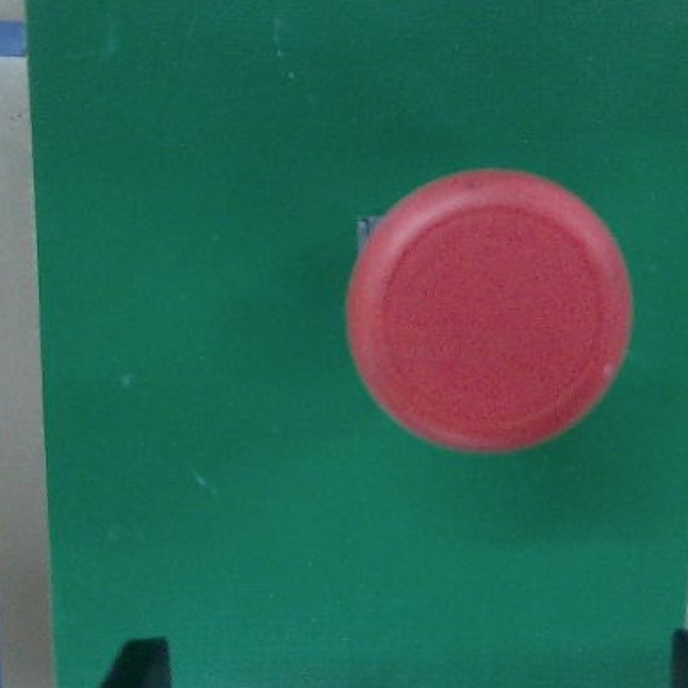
[request] Am I, at my fingertips, closer than 20 cm to the red button at pixel column 490, row 293?
A) Yes B) No
[reply] A)
